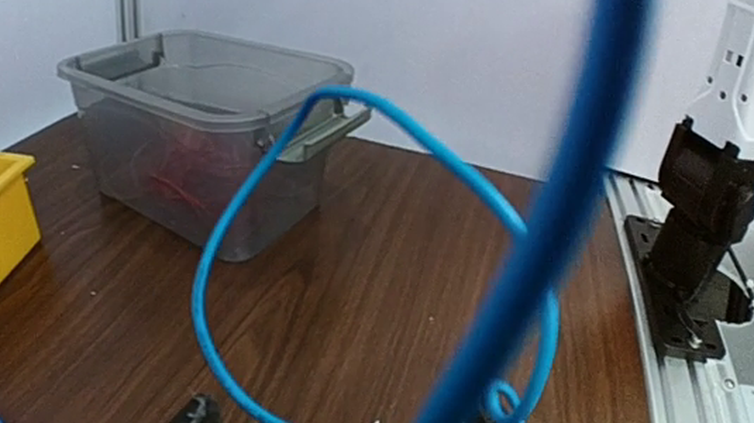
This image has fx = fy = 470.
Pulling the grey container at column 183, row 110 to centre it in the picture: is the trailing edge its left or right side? left
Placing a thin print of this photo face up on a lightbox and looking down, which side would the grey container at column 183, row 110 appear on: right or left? left
